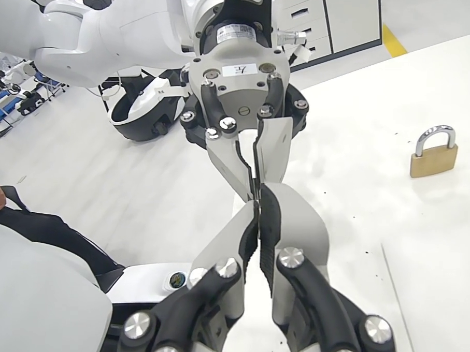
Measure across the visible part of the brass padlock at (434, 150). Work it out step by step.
Real span ≈ 4.5 cm
Edges: (411, 155), (457, 146)
Span in the image = √((457 − 411)² + (155 − 146)²) = 47 px
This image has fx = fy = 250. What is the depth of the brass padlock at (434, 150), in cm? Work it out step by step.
Distance = focal length × real span / span in the image = 250 × 4.5 / 47 = 23.9 cm
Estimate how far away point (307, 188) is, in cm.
33.8
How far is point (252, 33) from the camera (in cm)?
18.6
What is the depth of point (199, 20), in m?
0.211
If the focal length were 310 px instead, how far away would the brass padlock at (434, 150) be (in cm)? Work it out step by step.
Distance = focal length × real span / span in the image = 310 × 4.5 / 47 = 29.7 cm
